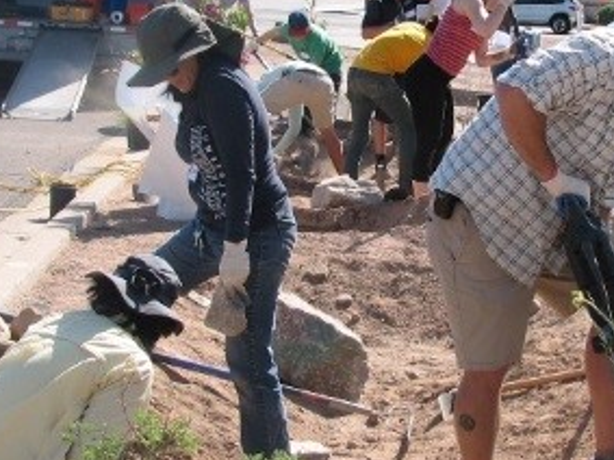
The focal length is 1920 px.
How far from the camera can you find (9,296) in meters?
9.15

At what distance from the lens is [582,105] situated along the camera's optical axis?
5835 mm

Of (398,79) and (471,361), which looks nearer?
(471,361)

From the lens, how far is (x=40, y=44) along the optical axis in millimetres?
21169

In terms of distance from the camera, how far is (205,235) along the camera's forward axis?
675cm

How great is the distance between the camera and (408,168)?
12.2m

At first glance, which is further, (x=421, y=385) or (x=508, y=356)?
(x=421, y=385)

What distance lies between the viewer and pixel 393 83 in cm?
1223

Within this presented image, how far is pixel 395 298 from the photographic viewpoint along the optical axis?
10.5 metres

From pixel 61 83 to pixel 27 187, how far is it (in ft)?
21.4

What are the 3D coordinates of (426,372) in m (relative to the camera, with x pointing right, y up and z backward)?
(0.58, -0.68, -9.24)

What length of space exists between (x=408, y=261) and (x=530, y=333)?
1.63 metres

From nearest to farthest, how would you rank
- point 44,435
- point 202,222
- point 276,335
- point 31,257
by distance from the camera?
point 44,435 → point 202,222 → point 276,335 → point 31,257

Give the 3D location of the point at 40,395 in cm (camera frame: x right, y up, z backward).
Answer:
(-76, -47, -546)

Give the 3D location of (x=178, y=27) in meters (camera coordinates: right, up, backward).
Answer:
(-0.42, 0.66, -6.26)

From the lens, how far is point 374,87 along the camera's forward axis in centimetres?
1224

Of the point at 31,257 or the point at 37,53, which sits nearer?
the point at 31,257

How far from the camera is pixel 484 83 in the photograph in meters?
25.7

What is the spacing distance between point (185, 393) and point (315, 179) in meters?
5.45

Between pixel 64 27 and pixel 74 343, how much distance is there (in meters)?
16.3

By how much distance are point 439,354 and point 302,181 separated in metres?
3.87

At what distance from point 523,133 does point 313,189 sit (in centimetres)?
698

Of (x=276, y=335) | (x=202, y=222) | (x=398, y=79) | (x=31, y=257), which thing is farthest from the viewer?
(x=398, y=79)
